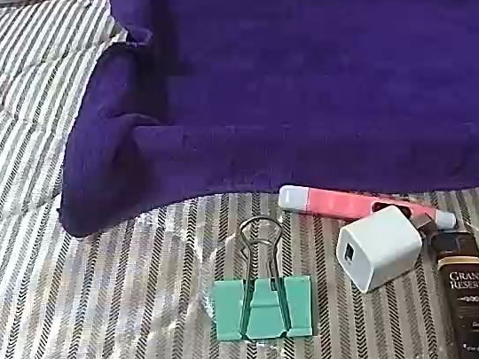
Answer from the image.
Which of the green binder clip or the white cube charger leaves more empty space between itself and the top of the image?
(A) the white cube charger (B) the green binder clip
(B)
Approaching the green binder clip to sweep it over to the white cube charger: come at it from the left or right, in camera terms?
(A) right (B) left
(B)
Copying the photo's arrangement of the green binder clip and the white cube charger onto a shelf, which side would the green binder clip occupy, left or right?
(A) left (B) right
(A)
Compared with the white cube charger, does the green binder clip have more room between it and the photo's bottom edge?
(A) yes (B) no
(B)
